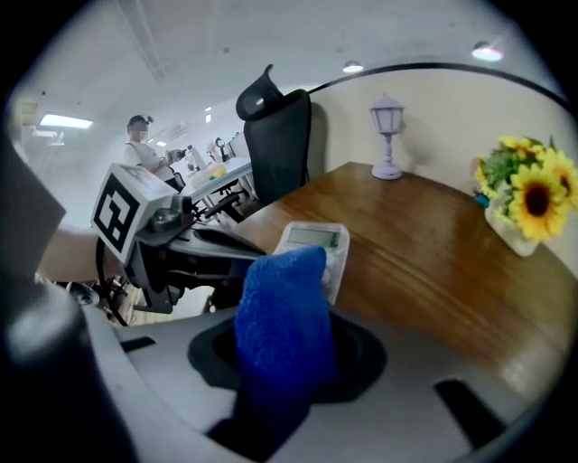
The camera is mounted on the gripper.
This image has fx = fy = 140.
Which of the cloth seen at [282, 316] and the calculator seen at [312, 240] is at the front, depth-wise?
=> cloth
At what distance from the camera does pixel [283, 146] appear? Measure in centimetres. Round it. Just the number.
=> 51
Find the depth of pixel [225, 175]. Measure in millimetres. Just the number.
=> 883
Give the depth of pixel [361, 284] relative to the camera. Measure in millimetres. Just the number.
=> 142
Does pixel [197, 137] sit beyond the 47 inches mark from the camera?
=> Yes
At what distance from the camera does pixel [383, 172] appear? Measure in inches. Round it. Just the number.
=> 11
